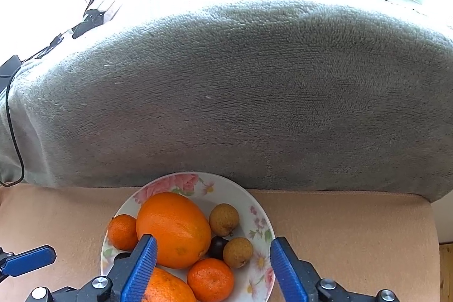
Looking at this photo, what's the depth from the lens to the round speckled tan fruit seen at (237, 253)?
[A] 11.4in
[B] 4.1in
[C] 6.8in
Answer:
[C] 6.8in
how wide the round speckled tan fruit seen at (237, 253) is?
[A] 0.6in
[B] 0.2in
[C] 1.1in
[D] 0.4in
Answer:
[C] 1.1in
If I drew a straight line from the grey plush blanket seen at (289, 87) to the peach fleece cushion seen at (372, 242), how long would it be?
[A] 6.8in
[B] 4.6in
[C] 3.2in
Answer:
[A] 6.8in
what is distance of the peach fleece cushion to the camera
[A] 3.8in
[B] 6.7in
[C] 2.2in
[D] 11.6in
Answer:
[B] 6.7in
